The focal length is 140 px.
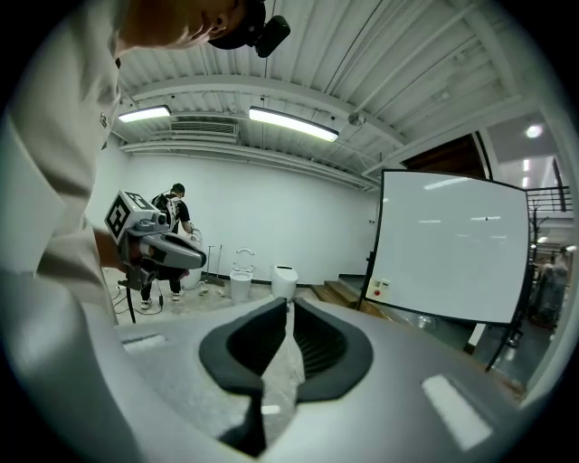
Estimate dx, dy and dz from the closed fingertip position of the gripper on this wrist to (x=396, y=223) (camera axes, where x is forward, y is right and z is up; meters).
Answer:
(0.627, 0.677, 0.092)

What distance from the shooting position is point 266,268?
277.5 centimetres

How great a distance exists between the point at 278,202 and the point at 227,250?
142.8 cm

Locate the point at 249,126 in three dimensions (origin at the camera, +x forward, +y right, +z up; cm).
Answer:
(198.8, -71.0, 180.7)

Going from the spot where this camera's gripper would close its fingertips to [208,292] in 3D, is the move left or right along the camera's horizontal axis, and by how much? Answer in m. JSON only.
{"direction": "left", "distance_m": 1.329}

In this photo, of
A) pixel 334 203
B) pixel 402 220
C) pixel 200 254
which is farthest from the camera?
pixel 334 203

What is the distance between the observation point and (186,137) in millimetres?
1830

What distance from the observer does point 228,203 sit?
2.588 metres

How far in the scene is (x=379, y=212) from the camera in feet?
2.639

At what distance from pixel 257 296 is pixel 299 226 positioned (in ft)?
5.289

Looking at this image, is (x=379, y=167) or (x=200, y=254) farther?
(x=379, y=167)

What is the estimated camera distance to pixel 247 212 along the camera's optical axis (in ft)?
8.762

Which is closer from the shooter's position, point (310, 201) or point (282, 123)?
point (282, 123)

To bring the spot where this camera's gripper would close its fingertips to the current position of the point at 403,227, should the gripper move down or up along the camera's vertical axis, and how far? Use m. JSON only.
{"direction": "up", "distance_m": 0.069}

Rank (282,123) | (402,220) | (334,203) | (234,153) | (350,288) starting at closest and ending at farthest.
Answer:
(402,220) < (282,123) < (234,153) < (350,288) < (334,203)

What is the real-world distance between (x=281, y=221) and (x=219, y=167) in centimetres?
174.5

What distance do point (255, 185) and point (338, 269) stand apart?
270.7 centimetres

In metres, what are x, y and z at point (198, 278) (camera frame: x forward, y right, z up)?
(2.090, -1.625, -0.855)

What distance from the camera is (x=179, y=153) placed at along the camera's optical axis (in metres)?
2.252

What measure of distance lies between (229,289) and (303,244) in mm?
1722

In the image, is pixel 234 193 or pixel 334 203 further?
pixel 334 203

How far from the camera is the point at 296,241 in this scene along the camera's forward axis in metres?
2.895

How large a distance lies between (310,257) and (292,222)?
0.865 m

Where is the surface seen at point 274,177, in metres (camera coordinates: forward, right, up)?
(2.776, -0.330, 1.110)

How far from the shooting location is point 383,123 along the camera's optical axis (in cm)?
138.6

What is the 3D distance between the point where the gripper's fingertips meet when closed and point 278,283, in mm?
2244

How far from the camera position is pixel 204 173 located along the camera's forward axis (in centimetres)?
246.7
